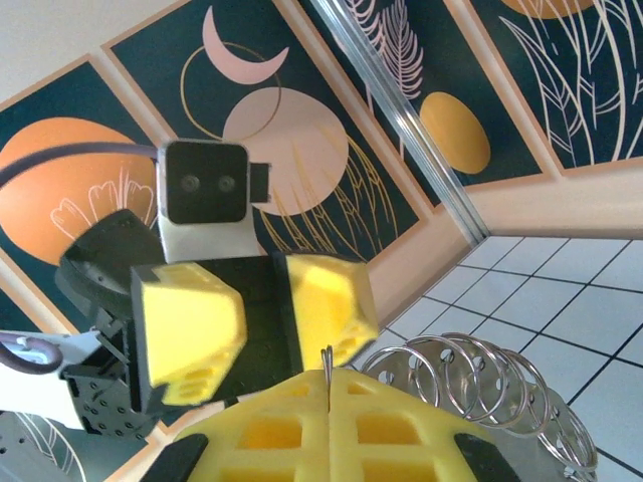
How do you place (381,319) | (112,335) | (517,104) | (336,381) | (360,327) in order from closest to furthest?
(336,381) → (360,327) → (112,335) → (517,104) → (381,319)

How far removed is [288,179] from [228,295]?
68.9cm

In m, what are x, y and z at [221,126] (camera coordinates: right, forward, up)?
(-0.190, 0.755, 0.227)

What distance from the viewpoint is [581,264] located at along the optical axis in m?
0.58

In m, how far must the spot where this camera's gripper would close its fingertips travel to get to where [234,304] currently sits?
0.04

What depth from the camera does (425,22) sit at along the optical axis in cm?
64.3

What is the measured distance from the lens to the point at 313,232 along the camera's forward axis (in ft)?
2.65

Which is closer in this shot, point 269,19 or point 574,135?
point 574,135

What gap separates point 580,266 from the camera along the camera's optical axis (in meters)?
0.57

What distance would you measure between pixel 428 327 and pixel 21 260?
0.71 m

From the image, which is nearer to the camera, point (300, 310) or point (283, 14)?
point (300, 310)

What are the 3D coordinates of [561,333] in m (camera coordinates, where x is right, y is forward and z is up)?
(0.299, 0.490, -0.111)

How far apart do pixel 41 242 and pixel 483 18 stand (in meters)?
0.79

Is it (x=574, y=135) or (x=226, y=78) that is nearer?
(x=574, y=135)

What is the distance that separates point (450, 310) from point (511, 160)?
28.3cm

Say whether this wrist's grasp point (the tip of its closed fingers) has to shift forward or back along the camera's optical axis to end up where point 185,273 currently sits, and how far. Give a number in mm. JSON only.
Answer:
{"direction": "forward", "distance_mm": 56}

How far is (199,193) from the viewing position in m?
0.20

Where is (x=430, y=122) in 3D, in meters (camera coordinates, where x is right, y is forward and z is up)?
(0.221, 0.800, 0.249)

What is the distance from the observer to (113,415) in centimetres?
26.9

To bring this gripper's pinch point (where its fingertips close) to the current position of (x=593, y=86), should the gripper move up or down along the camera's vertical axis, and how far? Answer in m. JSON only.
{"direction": "up", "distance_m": 0.232}

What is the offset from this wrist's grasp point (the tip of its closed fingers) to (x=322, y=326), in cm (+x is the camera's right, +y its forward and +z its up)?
(-0.2, 7.3, 0.0)

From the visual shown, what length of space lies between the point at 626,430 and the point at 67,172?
0.84m

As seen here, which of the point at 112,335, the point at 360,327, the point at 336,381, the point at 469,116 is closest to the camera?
the point at 336,381

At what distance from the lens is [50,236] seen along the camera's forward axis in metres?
0.68

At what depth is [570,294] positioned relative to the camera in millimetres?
538

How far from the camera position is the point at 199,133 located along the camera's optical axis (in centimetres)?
74.5

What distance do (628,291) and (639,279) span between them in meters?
0.02
